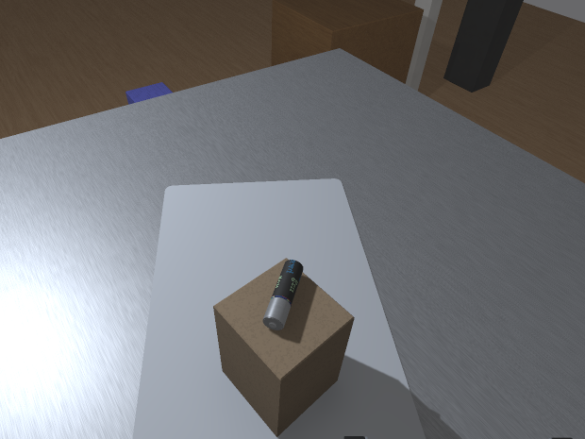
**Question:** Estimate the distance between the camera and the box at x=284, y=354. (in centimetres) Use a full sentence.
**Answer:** The camera sees the box at x=284, y=354 at a depth of 26.4 centimetres.

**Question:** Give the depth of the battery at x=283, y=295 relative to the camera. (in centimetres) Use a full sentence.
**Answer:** The battery at x=283, y=295 sits 27.8 centimetres from the camera.

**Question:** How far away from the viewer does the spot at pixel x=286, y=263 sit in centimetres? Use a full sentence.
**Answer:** The spot at pixel x=286, y=263 sits 30.0 centimetres from the camera.

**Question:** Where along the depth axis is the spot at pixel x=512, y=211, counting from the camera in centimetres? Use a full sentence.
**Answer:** The distance between the lens and the spot at pixel x=512, y=211 is 51.8 centimetres.

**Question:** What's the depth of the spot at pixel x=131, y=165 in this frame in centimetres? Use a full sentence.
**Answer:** The range from the camera to the spot at pixel x=131, y=165 is 54.6 centimetres.

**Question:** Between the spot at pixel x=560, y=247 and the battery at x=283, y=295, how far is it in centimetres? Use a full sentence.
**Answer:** The distance of the battery at x=283, y=295 from the spot at pixel x=560, y=247 is about 36.8 centimetres.

